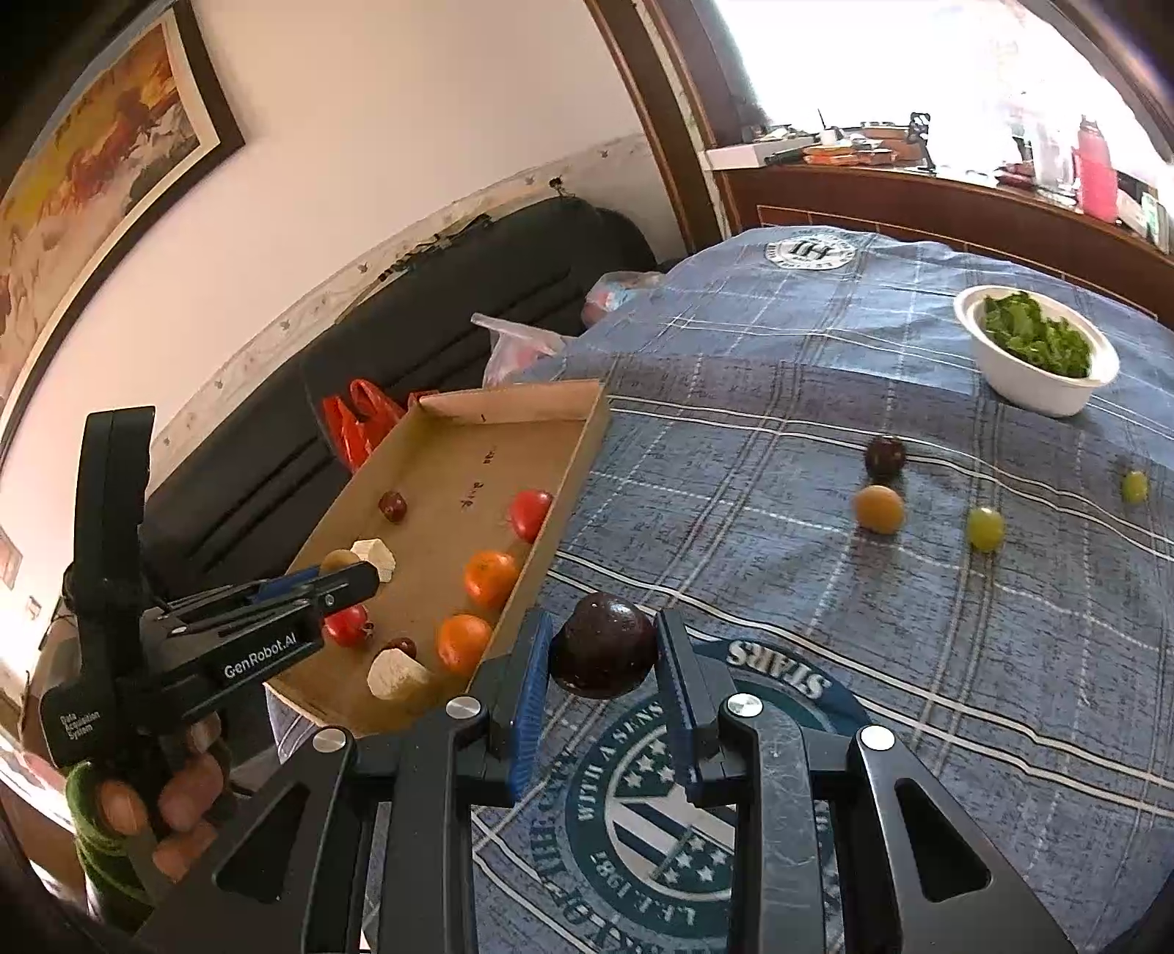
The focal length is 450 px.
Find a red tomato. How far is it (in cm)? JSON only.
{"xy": [532, 505], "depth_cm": 28.1}
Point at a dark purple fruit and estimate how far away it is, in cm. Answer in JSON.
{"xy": [605, 650], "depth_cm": 10.6}
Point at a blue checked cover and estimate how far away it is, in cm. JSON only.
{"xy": [743, 514], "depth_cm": 25.7}
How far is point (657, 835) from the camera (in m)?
0.152
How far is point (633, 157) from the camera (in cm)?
126.0
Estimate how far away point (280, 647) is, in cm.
11.9
